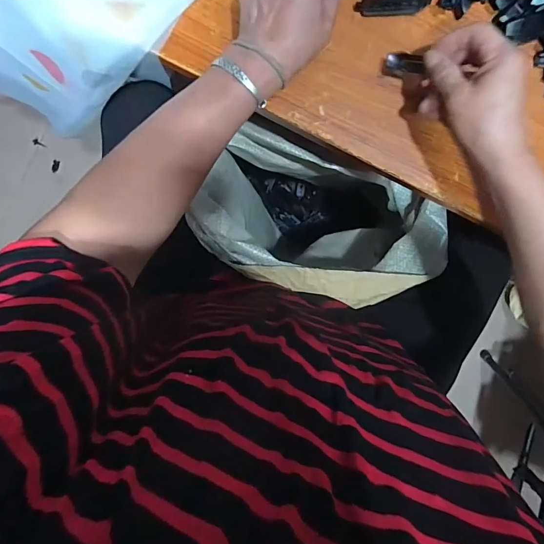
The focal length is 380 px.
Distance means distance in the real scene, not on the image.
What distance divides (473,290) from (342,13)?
15.01 inches

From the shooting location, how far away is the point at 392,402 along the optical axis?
275 millimetres

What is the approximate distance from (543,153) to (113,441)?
0.459 metres

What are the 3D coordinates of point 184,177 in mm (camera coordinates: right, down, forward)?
(-70, -80, 312)

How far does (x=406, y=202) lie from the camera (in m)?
0.526

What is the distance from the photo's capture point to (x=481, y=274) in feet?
1.583

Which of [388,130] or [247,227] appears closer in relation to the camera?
[388,130]

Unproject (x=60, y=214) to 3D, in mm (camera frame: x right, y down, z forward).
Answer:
(-151, -45, 291)

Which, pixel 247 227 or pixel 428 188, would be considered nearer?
pixel 428 188

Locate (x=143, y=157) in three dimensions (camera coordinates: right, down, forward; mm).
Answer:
(-96, -90, 290)

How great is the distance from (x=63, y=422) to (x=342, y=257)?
0.472 metres

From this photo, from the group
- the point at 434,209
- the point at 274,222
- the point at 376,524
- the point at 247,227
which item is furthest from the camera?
the point at 274,222

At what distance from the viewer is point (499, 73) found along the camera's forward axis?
0.263 meters

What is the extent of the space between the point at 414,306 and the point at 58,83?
50.9 centimetres

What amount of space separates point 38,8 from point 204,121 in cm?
21.9

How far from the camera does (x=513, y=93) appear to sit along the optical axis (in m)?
0.258

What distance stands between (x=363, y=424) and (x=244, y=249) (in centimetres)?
26.6

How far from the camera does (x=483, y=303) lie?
496 millimetres

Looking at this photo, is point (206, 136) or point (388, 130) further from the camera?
point (388, 130)

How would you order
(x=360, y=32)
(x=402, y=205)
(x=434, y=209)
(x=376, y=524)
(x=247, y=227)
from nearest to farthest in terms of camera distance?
(x=376, y=524)
(x=360, y=32)
(x=434, y=209)
(x=402, y=205)
(x=247, y=227)

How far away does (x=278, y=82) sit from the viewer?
309 millimetres

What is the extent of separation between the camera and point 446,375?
1.665 feet

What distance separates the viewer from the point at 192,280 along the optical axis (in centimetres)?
47.1
